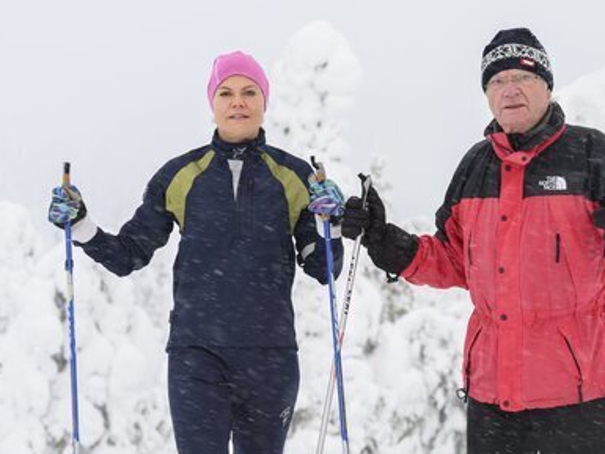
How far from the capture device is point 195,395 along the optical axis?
12.0ft

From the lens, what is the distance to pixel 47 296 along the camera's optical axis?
17601 millimetres

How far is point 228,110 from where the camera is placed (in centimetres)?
393

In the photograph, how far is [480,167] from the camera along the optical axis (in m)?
3.62

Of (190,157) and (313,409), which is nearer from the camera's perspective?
(190,157)

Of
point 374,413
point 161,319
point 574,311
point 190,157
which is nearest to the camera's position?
point 574,311

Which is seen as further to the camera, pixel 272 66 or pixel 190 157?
pixel 272 66

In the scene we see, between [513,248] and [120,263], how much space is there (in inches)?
66.3

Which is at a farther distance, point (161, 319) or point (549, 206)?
point (161, 319)

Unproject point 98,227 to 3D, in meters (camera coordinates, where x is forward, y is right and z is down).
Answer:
(3.92, -0.86, 0.01)

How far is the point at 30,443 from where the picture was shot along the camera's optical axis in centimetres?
1746

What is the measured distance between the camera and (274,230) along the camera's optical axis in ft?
12.7

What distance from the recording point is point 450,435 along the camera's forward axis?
1643 cm

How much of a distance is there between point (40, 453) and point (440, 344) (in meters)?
8.11

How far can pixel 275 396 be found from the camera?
3697 millimetres

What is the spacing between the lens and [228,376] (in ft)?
12.2

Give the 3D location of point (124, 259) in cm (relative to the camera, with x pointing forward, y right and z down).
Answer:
(393, -76, 15)

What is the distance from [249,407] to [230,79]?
1407 millimetres

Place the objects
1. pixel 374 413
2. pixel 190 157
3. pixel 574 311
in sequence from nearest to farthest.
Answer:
pixel 574 311 → pixel 190 157 → pixel 374 413

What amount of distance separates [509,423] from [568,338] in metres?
0.42

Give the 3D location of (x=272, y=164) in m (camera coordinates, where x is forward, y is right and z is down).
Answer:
(3.95, -0.12, -0.27)

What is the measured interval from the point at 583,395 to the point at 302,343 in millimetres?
12101

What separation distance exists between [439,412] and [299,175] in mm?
12994
